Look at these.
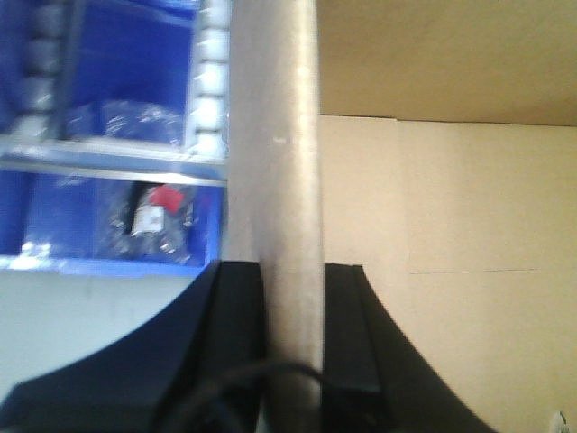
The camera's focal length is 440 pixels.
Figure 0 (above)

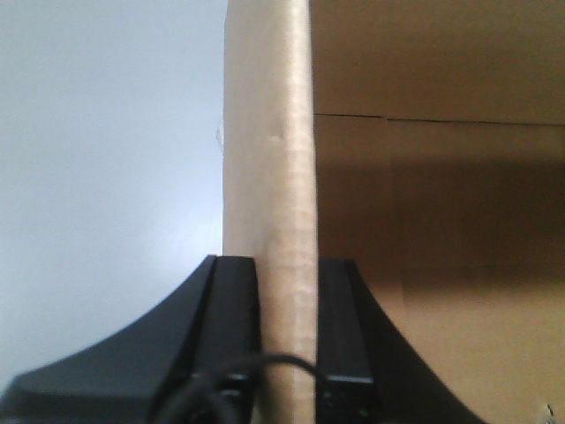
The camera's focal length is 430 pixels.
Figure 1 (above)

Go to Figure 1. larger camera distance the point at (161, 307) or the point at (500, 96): The point at (500, 96)
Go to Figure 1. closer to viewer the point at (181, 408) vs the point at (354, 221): The point at (181, 408)
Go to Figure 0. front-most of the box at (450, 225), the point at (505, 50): The point at (505, 50)
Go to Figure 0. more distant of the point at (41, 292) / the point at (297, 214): The point at (41, 292)
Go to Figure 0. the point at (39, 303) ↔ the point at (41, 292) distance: 1.0 inches
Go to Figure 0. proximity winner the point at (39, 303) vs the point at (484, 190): The point at (484, 190)
